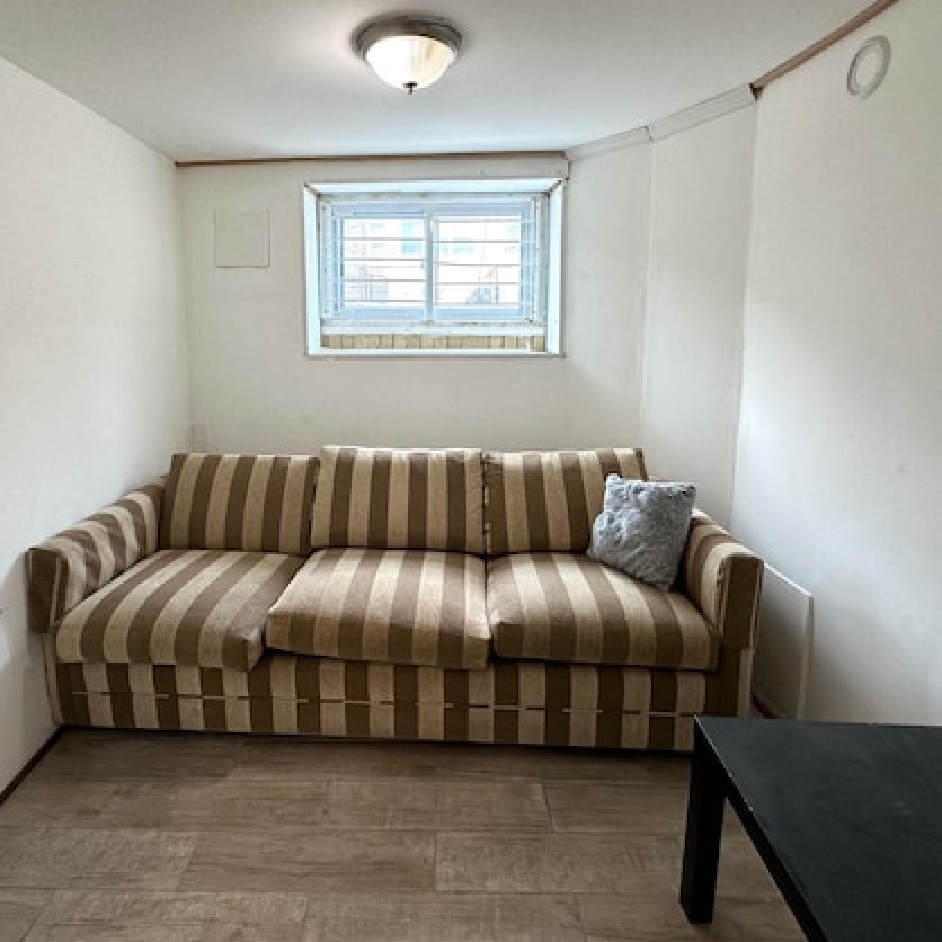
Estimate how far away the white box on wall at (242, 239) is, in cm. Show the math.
Endpoints: (241, 209), (241, 269)
Real span: about 29.9 cm
Span in pixels = 269 - 209 = 60 px
Focal length: about 570 px
Distance from the camera = focal length * real span / span in pixels = 570 * 29.9 / 60 = 284.1 cm
